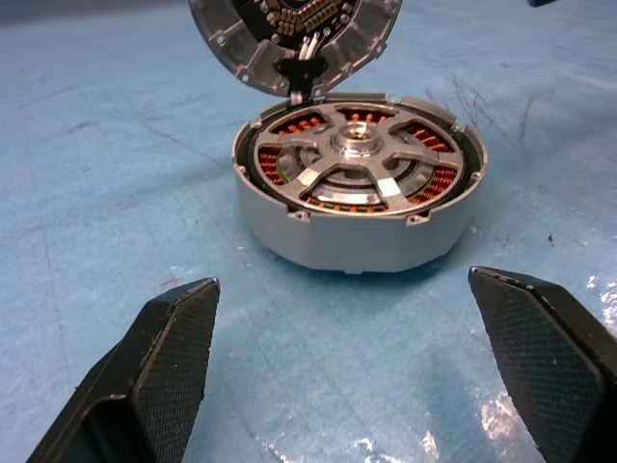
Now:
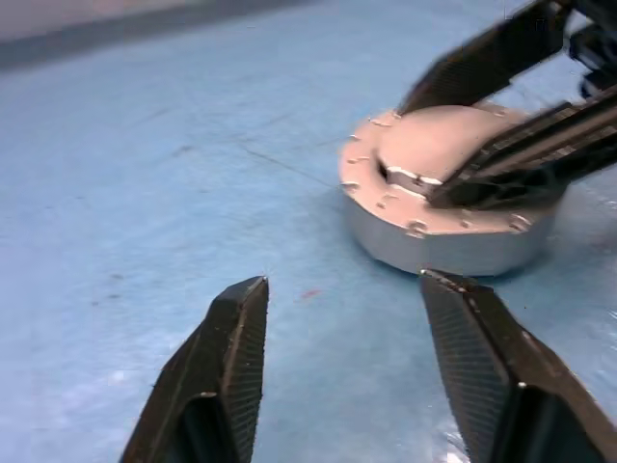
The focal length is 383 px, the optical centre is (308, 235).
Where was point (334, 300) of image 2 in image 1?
hidden
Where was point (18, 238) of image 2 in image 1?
out of view
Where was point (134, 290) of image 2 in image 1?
out of view
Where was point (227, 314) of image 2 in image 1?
on the gripper
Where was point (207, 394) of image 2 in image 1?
on the gripper
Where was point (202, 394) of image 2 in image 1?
on the gripper
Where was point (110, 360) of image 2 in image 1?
out of view
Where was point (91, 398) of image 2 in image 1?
out of view
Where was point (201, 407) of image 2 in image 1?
on the gripper
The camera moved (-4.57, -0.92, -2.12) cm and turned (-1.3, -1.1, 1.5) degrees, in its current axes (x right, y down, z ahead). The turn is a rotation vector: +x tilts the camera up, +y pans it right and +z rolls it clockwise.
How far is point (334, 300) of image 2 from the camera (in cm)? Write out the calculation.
Match in image 1: hidden, so can't triangulate
Depth by eye ≈ 15.0 cm
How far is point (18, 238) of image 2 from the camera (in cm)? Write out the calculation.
Match in image 1: out of view, so can't triangulate
Depth by eye ≈ 17.6 cm
